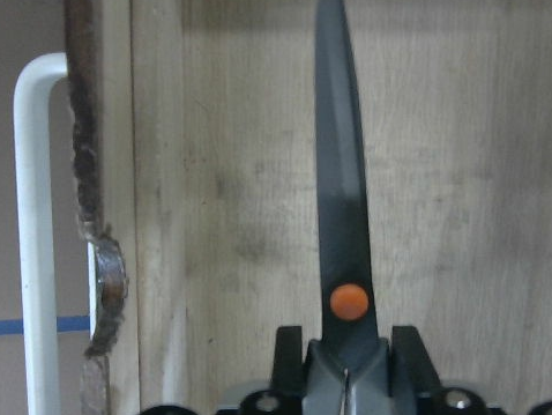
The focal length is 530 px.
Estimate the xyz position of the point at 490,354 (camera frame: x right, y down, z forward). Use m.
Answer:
(0.098, 0.067, 0.240)

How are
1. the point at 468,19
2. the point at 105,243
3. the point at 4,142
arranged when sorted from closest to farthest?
the point at 105,243, the point at 468,19, the point at 4,142

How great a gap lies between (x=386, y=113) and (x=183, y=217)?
0.321ft

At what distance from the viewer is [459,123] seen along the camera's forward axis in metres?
0.230

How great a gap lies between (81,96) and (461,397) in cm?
14.2

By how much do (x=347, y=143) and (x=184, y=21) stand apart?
12.3 centimetres

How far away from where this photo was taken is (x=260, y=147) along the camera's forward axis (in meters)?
0.231

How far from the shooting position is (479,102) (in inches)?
9.00

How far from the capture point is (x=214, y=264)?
0.236 m

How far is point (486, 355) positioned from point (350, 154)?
0.156m

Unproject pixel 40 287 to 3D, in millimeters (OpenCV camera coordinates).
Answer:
(-111, 38, 259)

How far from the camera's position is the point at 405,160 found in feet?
0.758

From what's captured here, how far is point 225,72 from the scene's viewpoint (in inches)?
8.92

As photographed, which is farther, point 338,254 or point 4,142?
point 4,142

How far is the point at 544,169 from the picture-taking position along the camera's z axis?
9.10 inches

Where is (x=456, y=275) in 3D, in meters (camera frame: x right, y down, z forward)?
(0.081, 0.031, 0.236)

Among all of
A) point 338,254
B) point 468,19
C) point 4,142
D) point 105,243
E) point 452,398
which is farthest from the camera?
point 4,142

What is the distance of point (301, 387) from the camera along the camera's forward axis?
126 mm

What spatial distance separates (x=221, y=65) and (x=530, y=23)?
0.135m

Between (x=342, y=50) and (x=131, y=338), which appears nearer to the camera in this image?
(x=342, y=50)

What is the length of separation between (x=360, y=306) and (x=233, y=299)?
0.349 feet

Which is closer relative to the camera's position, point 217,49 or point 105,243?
point 105,243

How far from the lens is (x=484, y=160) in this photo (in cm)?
23.1
